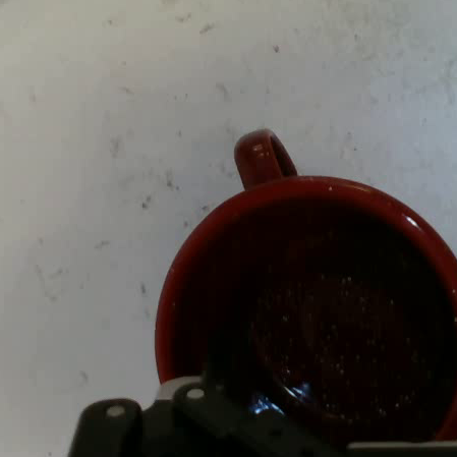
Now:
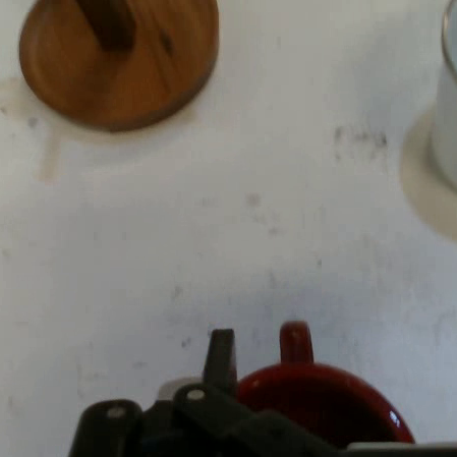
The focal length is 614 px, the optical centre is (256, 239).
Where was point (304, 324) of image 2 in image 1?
[266, 134]
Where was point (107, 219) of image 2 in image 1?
[5, 84]
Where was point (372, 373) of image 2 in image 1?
[377, 166]
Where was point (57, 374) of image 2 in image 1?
[17, 283]
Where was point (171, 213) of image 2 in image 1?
[76, 49]
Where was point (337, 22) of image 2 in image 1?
out of view
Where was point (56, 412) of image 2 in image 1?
[32, 325]
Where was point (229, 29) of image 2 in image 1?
out of view
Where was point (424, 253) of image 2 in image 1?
out of view
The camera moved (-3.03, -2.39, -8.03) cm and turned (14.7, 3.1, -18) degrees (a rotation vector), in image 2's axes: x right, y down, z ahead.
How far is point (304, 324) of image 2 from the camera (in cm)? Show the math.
In image 1: (266, 134)
Lens distortion: small
With the camera's turn undone = (266, 134) rotated by (-14.7, -3.1, 18) degrees = (240, 293)
Shift in x = 240 - 304 = -64 px
Pixels from centre = 240 - 256 = -16 px
Depth = (focal length × move right - pixels from centre × move ahead) / shift = (614 × (-3.03) - (-16) × (-8.03)) / (-64) = (-1860.42 - 128.48) / (-64) = -1988.9 / (-64) = 31.1 cm
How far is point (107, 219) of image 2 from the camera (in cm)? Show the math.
In image 1: (5, 84)
Lens distortion: small
With the camera's turn undone = (5, 84) rotated by (-14.7, -3.1, 18) degrees = (13, 168)
Shift in x = 13 - 107 = -94 px
Pixels from centre = 13 - 256 = -243 px
Depth = (focal length × move right - pixels from centre × move ahead) / shift = (614 × (-3.03) - (-243) × (-8.03)) / (-94) = (-1860.42 - 1951.29) / (-94) = -3811.71 / (-94) = 40.6 cm
